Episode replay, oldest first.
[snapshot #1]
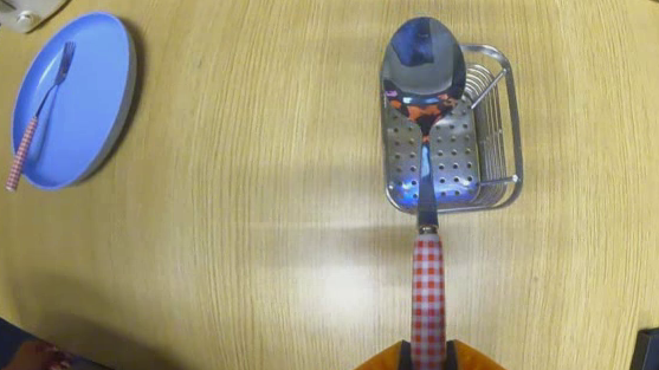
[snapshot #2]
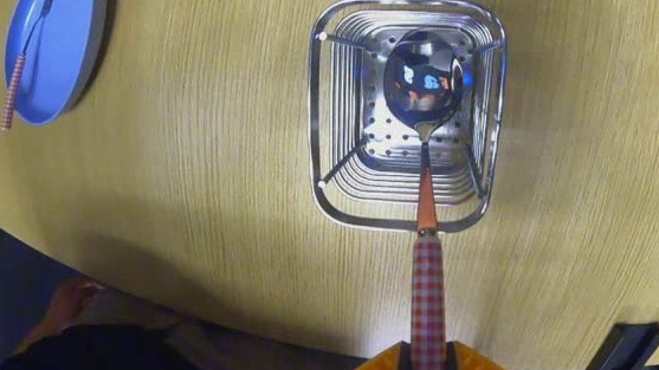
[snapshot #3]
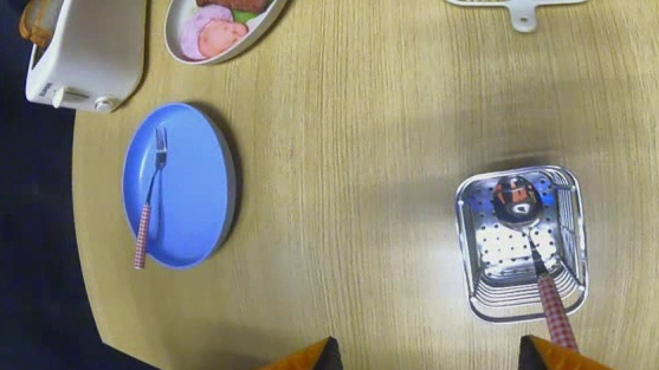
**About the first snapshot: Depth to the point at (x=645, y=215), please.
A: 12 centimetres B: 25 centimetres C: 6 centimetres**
B

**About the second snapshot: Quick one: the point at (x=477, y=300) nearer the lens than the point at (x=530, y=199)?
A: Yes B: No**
B

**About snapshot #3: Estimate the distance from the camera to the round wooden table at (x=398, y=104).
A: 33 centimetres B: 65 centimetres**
A

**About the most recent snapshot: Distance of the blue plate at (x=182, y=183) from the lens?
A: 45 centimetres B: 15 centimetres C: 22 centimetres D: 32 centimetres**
A

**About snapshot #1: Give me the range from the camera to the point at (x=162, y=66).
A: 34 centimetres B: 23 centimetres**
A

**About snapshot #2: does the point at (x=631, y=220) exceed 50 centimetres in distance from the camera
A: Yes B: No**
B

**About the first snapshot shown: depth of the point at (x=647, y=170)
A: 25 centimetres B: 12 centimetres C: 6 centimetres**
A

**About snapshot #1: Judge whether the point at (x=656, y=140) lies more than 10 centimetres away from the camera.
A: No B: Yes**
B

